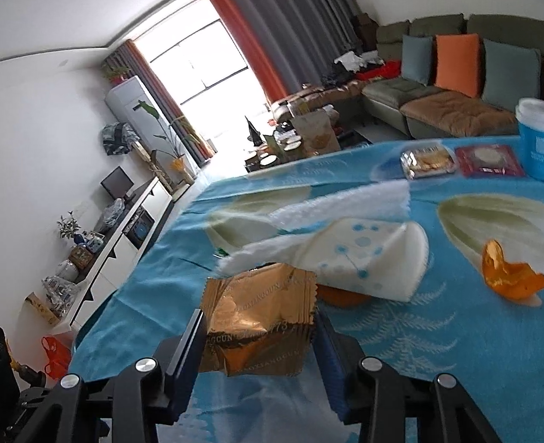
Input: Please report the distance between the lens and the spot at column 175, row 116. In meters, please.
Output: 3.38
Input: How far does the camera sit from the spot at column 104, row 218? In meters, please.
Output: 2.15
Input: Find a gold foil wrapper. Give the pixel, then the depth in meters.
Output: column 259, row 318, 0.11 metres
